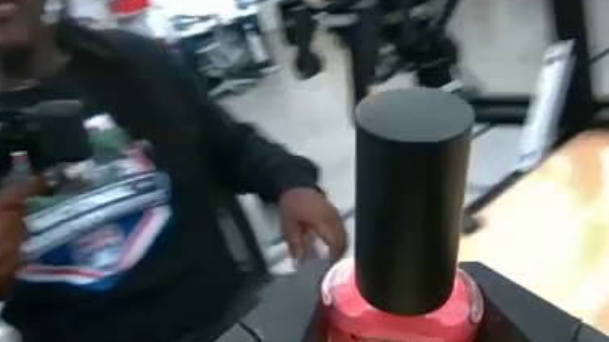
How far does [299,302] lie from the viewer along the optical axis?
0.082 m

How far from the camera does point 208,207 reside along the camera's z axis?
0.626 metres

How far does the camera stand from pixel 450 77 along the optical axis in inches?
30.44

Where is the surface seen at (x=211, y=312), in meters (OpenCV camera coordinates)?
(-0.106, 0.162, 0.599)

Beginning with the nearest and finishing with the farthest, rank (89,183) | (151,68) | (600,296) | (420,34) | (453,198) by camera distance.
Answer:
(453,198) → (600,296) → (89,183) → (151,68) → (420,34)

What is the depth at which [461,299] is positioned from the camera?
0.280ft

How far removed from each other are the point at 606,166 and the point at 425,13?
13.73 inches

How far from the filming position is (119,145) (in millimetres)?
569

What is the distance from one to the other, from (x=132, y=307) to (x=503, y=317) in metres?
0.531

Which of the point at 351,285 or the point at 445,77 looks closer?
the point at 351,285

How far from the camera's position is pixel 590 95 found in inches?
22.75

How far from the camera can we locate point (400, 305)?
7.9cm

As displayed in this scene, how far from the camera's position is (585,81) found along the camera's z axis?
57.4cm

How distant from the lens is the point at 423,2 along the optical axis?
0.753 metres

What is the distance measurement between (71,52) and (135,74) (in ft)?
0.231

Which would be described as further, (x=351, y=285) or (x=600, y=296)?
(x=600, y=296)

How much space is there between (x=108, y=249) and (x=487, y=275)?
0.508m

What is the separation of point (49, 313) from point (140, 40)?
1.047 feet

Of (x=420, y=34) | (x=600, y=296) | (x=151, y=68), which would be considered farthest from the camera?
(x=420, y=34)

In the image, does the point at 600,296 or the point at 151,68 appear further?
the point at 151,68

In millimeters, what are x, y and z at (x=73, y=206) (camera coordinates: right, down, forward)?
(-229, 36, 531)

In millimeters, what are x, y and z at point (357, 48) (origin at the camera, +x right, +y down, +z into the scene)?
(69, -155, 666)
